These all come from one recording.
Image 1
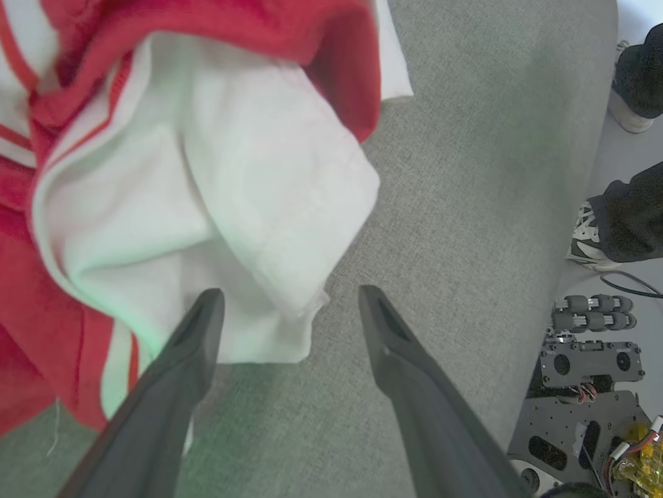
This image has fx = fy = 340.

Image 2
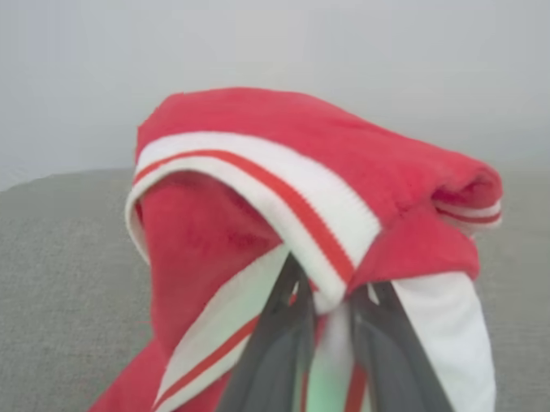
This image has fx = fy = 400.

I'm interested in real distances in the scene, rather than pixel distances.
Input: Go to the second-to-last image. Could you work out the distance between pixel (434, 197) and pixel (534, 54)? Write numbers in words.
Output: six inches
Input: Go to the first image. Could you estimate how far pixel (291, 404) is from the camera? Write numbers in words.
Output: five inches
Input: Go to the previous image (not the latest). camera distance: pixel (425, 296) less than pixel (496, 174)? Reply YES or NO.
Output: YES
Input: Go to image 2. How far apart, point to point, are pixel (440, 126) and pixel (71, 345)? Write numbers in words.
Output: eighteen inches
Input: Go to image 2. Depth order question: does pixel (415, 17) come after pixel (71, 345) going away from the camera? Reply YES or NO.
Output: YES
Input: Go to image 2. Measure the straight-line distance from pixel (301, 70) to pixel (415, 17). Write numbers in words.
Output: five inches
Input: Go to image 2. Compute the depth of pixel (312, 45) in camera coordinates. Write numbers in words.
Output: seventeen inches
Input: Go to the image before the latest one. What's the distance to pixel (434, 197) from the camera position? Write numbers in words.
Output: seven inches
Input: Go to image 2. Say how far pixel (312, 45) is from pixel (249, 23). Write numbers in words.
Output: three inches
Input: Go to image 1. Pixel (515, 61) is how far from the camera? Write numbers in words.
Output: nine inches
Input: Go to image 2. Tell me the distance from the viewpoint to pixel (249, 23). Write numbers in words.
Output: sixteen inches
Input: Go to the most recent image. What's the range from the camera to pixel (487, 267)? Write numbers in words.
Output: eleven inches
